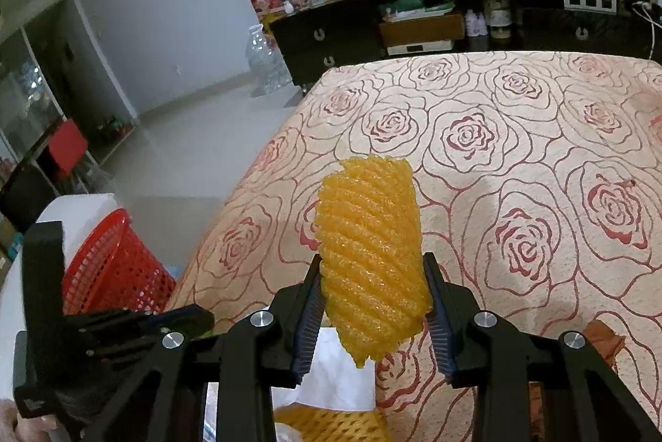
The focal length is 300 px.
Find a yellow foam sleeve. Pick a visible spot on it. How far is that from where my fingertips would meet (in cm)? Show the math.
Where the fingertips would meet: at (376, 273), depth ≈ 12.9 cm
Yellow foam sleeve: at (377, 300), depth ≈ 9.6 cm
Forward = object depth - fingertip depth = 9.6 - 12.9 = -3.3 cm
Right of the fingertips ≈ 0.0 cm
Down from the fingertips ≈ 0.0 cm
Total distance = sqrt(forward^2 + right^2 + down^2) = sqrt((-3.3)^2 + 0.0^2 + 0.0^2) = 3.3 cm
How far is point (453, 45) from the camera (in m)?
1.18
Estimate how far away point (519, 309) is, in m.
0.17
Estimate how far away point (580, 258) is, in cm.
17.7
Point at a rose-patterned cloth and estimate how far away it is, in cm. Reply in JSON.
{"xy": [574, 195], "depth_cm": 21.5}
